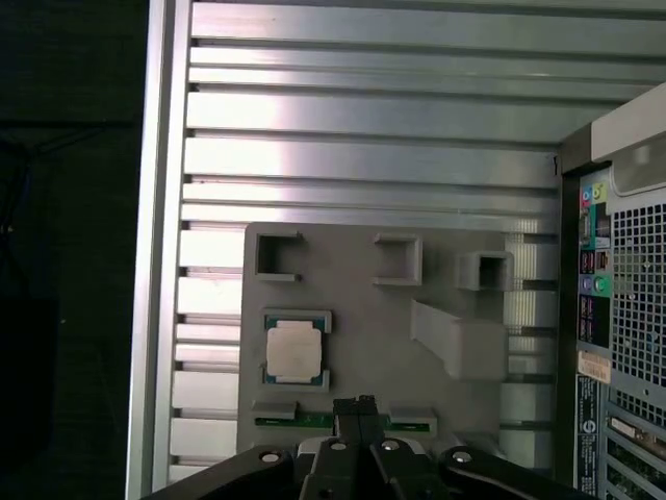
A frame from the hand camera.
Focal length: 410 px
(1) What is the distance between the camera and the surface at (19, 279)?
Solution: 119.4 centimetres
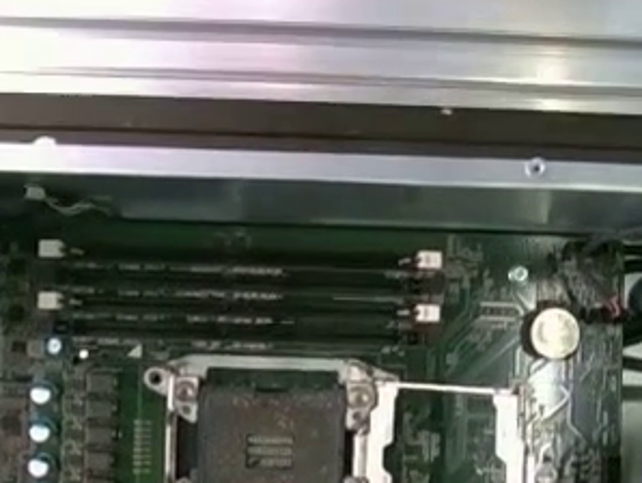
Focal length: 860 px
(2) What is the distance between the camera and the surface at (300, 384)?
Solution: 34.1 centimetres
